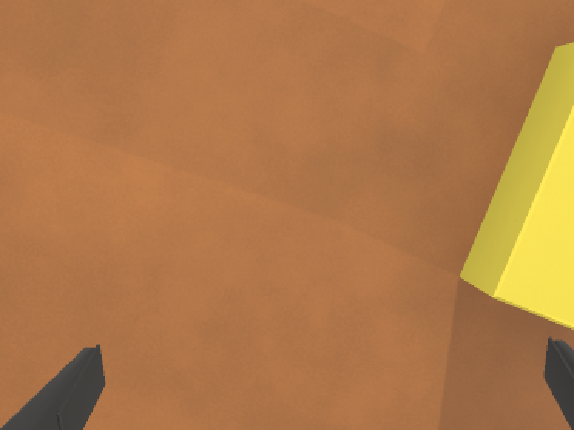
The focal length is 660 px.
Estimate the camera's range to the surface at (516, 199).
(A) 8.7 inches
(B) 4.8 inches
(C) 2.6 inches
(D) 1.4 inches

A

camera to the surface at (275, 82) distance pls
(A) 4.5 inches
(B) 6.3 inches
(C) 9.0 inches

C

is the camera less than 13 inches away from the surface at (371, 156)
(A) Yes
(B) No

A

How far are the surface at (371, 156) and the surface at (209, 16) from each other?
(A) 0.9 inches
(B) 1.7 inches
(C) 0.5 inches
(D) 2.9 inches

D

